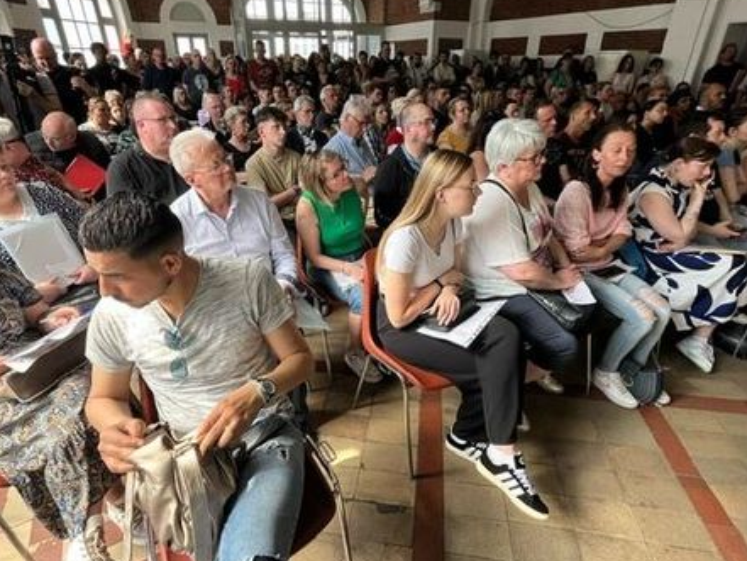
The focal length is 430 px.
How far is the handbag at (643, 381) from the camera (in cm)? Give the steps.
Opposite edges: (650, 358), (650, 404)
Actual size ≈ 23.4 cm
Apparent size = 404 − 358 = 46 px
Depth = focal length × actual size ÷ apparent size = 430 × 23.4 ÷ 46 = 218.7 cm
